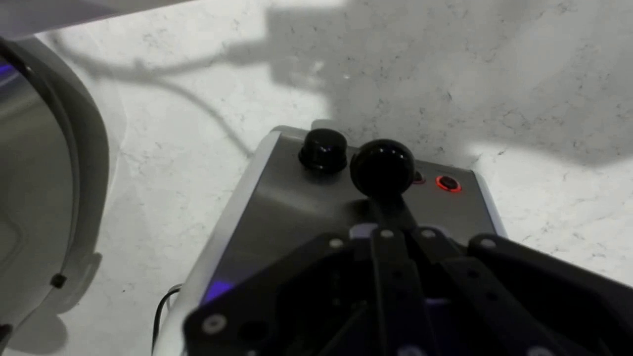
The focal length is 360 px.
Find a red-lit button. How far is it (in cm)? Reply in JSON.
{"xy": [447, 183], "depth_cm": 21.9}
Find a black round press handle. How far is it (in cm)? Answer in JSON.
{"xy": [383, 162], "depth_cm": 17.8}
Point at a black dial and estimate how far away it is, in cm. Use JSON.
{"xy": [322, 155], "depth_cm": 20.8}
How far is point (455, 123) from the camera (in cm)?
24.9
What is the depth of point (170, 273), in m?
0.385
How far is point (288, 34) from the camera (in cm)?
23.0
